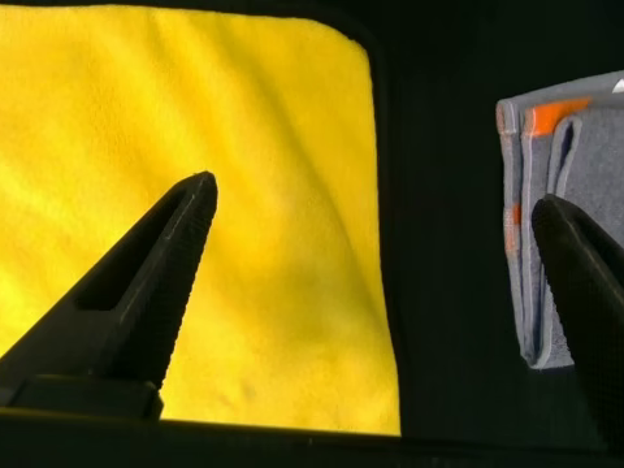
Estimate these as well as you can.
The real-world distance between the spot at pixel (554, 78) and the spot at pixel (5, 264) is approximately 12.7 in.
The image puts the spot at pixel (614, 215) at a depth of 9.4 in.
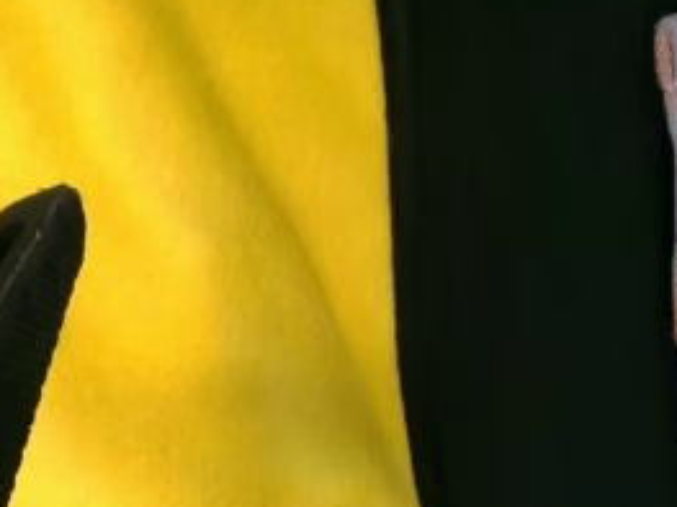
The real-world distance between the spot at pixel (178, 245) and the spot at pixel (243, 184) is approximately 1.0 in.
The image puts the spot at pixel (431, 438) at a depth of 9.7 in.
